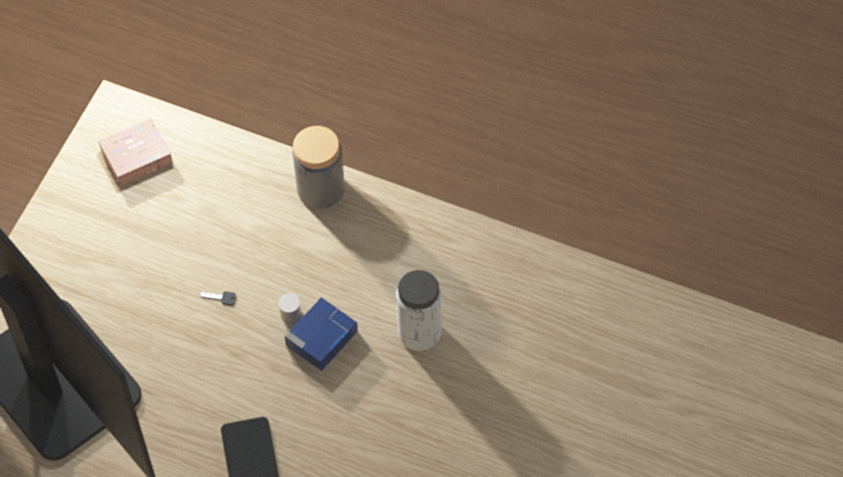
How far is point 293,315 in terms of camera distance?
2.987 m

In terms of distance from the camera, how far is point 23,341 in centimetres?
278.3

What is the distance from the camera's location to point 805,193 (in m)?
3.992

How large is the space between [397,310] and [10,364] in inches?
22.24

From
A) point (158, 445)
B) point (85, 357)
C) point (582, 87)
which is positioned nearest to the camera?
point (85, 357)

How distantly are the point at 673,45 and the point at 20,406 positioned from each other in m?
1.770

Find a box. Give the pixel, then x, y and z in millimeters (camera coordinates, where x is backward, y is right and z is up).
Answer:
(135, 151), at (-3122, -434, 132)

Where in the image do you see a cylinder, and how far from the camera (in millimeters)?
[289,307], 2979 millimeters

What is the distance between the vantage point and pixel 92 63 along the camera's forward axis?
13.676ft

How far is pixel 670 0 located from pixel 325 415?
1.638m

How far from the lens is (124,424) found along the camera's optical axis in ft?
8.781

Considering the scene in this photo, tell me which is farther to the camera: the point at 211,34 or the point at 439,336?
the point at 211,34

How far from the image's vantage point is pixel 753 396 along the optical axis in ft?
9.621

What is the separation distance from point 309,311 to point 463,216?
28.8 cm

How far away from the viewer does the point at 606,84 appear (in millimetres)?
4127

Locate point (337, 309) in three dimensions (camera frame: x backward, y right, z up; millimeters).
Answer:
(-2978, -122, -103)

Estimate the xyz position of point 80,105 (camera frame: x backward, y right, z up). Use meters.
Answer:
(-4.116, -0.684, 0.266)

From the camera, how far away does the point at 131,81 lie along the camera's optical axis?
13.595ft

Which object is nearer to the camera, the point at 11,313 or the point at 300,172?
the point at 11,313
